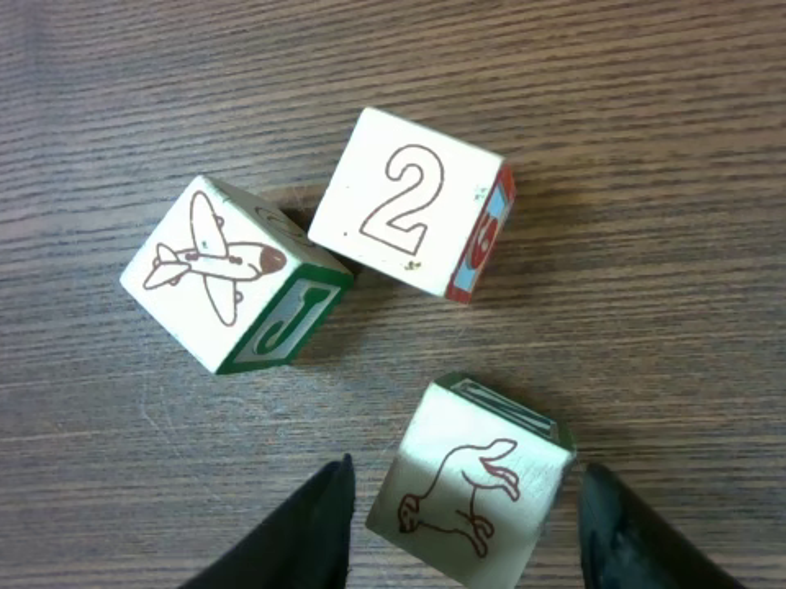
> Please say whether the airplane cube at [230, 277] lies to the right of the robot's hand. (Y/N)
N
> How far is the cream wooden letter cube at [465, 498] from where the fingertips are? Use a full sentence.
Measured from the fingertips, the cream wooden letter cube at [465, 498] is 13 millimeters away.
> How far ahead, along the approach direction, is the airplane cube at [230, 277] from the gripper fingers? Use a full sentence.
Measured along the approach axis, the fingertips are short of the airplane cube at [230, 277] by 25 millimeters.
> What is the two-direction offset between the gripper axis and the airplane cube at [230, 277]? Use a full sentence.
To line the gripper up with the airplane cube at [230, 277] in its own frame, it should move 47 millimeters left and 30 millimeters up.
